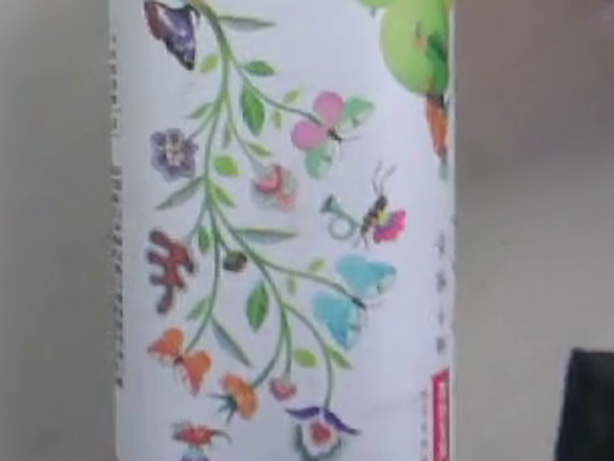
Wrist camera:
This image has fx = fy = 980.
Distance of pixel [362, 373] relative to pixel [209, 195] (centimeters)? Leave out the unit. 3.8
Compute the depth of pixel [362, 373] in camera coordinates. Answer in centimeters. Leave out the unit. 16.4
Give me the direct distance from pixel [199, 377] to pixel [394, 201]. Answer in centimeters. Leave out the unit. 4.3
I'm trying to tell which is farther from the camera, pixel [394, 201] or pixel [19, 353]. pixel [19, 353]
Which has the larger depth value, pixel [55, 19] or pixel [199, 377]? pixel [55, 19]
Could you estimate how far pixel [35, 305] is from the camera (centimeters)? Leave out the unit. 23.5
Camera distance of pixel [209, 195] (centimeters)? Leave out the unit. 16.1
